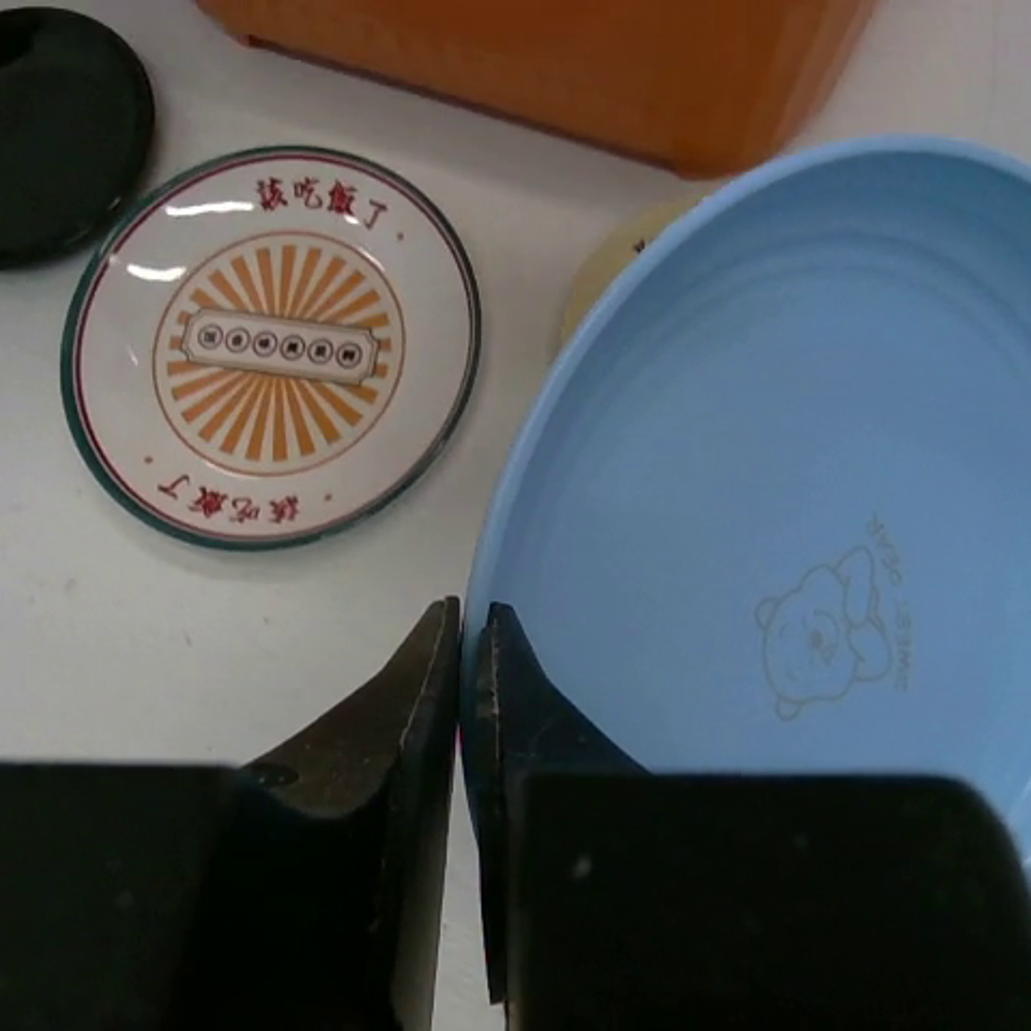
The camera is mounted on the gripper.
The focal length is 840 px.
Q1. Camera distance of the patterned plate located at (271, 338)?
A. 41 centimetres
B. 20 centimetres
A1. A

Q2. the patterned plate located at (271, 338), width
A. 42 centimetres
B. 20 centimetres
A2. B

